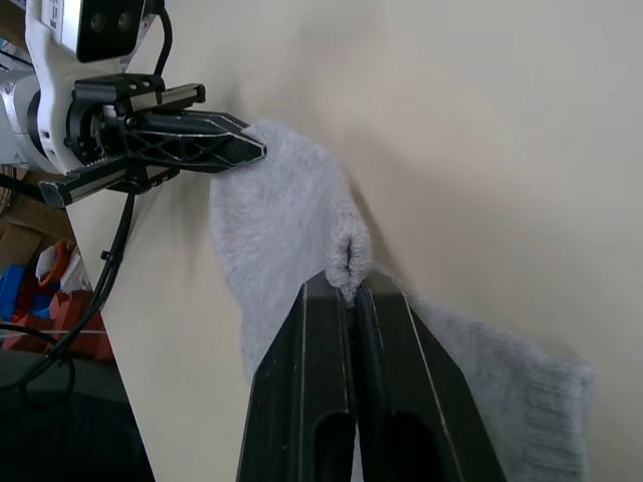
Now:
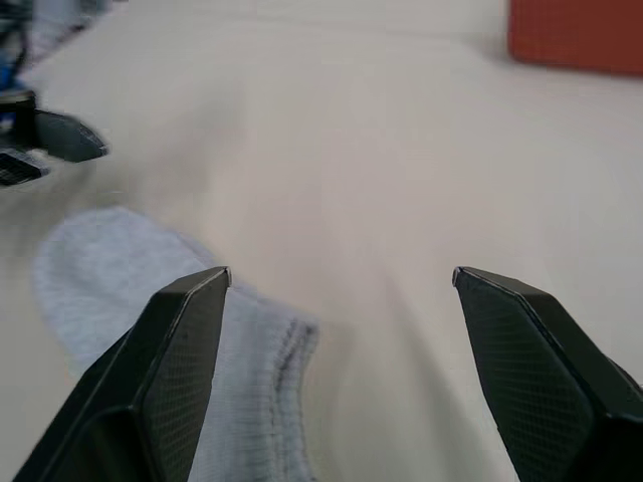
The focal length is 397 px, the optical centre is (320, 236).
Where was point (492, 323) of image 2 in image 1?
on the gripper
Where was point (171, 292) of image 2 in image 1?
on the gripper
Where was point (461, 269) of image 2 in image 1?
on the gripper
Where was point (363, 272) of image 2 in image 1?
[627, 265]
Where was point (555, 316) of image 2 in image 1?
on the gripper
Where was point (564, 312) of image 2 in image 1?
on the gripper
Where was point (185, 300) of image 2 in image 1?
on the gripper
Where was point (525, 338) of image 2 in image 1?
on the gripper
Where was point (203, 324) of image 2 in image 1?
on the gripper
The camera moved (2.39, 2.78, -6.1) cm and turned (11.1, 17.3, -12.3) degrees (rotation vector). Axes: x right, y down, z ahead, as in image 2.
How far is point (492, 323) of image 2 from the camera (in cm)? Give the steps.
Match in image 1: it moves with the camera, so can't triangulate
Depth ≈ 8.3 cm
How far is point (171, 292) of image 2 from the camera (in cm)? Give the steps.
Match in image 1: it moves with the camera, so can't triangulate
Depth ≈ 7.8 cm
